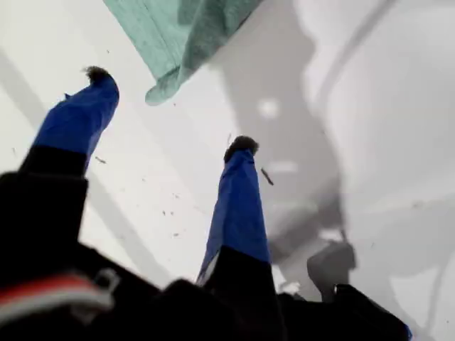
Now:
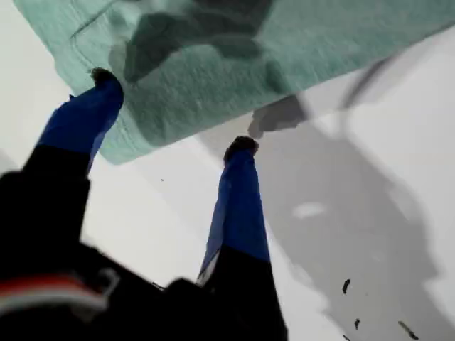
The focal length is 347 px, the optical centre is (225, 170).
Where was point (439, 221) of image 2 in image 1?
[309, 75]
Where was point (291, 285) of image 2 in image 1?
[212, 150]
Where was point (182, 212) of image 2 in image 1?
[134, 79]
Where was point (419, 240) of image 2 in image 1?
[298, 94]
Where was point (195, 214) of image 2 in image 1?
[144, 82]
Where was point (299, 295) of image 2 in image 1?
[218, 160]
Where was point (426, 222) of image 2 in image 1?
[302, 76]
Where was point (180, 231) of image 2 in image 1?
[130, 100]
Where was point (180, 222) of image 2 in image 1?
[132, 90]
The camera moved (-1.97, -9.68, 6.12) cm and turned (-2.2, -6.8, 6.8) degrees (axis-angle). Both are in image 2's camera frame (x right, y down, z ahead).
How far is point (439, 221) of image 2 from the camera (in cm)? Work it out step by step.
In image 1: (309, 75)
Lens distortion: small
Without the rotation = (309, 75) rotated by (2.2, 6.8, -6.8) degrees = (342, 45)
Shift in y = 45 - 221 = -176 px
Pixels from centre = 45 - 170 = -125 px
Depth = (focal length * move down - pixels from centre * move ahead) / shift = (347 * (-9.68) - (-125) * 6.12) / (-176) = (-3358.96 - (-765)) / (-176) = -2593.96 / (-176) = 14.7 cm
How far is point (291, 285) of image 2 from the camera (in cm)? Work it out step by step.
In image 1: (212, 150)
Lens distortion: small
Without the rotation = (212, 150) rotated by (2.2, 6.8, -6.8) degrees = (250, 136)
Shift in y = 136 - 285 = -149 px
Pixels from centre = 136 - 170 = -34 px
Depth = (focal length * move down - pixels from centre * move ahead) / shift = (347 * (-9.68) - (-34) * 6.12) / (-149) = (-3358.96 - (-208.08)) / (-149) = -3150.88 / (-149) = 21.1 cm
